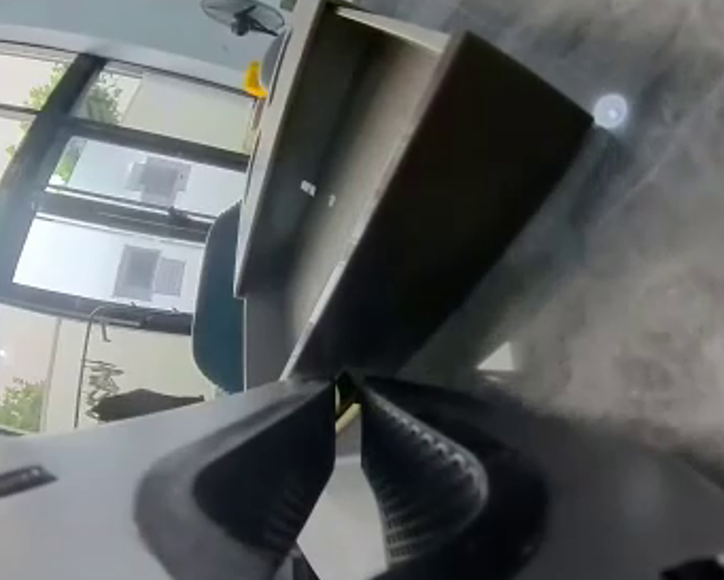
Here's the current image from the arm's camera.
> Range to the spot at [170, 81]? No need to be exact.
Approximately 2.5 m.
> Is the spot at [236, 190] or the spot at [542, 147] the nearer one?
The spot at [542, 147].
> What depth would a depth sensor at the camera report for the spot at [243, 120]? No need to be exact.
Approximately 2.9 m.
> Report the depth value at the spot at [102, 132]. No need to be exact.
Approximately 2.1 m.
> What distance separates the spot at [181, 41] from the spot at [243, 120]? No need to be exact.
Approximately 1.1 m.
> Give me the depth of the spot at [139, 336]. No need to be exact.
Approximately 2.0 m.
